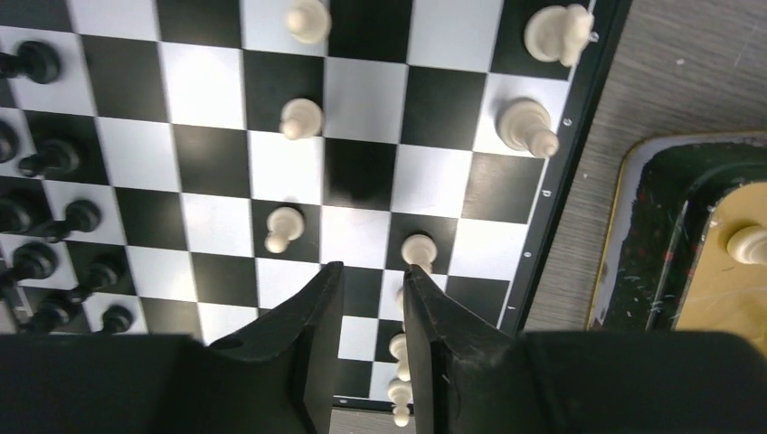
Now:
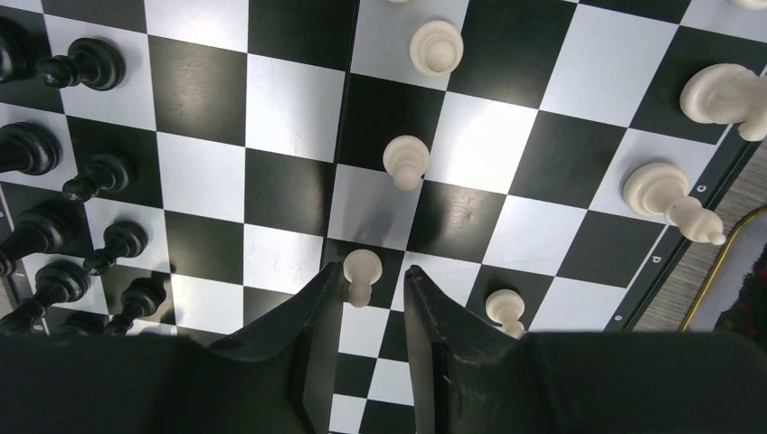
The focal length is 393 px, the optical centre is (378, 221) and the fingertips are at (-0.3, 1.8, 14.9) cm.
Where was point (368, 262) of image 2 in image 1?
[289, 217]
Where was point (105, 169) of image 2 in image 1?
[55, 151]
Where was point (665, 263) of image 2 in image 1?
[555, 197]
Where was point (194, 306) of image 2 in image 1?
[150, 275]
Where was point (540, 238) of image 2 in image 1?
[437, 182]
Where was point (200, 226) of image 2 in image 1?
[144, 199]
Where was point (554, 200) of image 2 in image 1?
[441, 145]
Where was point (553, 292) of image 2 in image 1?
[462, 234]
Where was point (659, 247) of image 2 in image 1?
[546, 181]
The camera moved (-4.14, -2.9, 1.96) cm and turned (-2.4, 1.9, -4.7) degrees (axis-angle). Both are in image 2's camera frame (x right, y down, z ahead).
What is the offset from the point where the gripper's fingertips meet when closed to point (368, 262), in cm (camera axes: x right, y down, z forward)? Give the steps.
In image 1: (289, 217)
Lens distortion: small
Without the rotation = (289, 217) rotated by (2.4, -1.9, 4.7) degrees = (276, 193)
Disparity in x = 276 − 368 = -92 px
Pixels from centre = 276 − 378 = -102 px
Depth = (focal length × move right − pixels from centre × move ahead) ÷ disparity = (393 × (-4.14) − (-102) × 1.96) ÷ (-92) = (-1627.02 − (-199.92)) ÷ (-92) = -1427.1 ÷ (-92) = 15.5 cm
Right of the camera = (x − centre x) × depth ÷ focal length = (368 − 378) × 15.5 ÷ 393 = -0.4 cm
Down from the camera = (y − centre y) × depth ÷ focal length = (262 − 221) × 15.5 ÷ 393 = 1.6 cm
Offset = (right, down, depth) − fingertips = (-0.4, 1.6, 15.5) − (-0.3, 1.8, 14.9) = (-0.1, -0.2, 0.6) cm
Between the fingers? maybe
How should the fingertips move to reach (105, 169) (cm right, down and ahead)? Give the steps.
In image 1: (55, 151)
Lens distortion: small
Without the rotation = (55, 151) rotated by (2.4, -1.9, 4.7) degrees = (37, 104)
Disparity in x = 37 − 105 = -68 px
Pixels from centre = 37 − 378 = -341 px
Depth = (focal length × move right − pixels from centre × move ahead) ÷ disparity = (393 × (-4.14) − (-341) × 1.96) ÷ (-68) = (-1627.02 − (-668.36)) ÷ (-68) = -958.66 ÷ (-68) = 14.1 cm
Right of the camera = (x − centre x) × depth ÷ focal length = (105 − 378) × 14.1 ÷ 393 = -9.8 cm
Down from the camera = (y − centre y) × depth ÷ focal length = (169 − 221) × 14.1 ÷ 393 = -1.9 cm
Offset = (right, down, depth) − fingertips = (-9.8, -1.9, 14.1) − (-0.3, 1.8, 14.9) = (-9.5, -3.7, -0.8) cm
Between the fingers? no
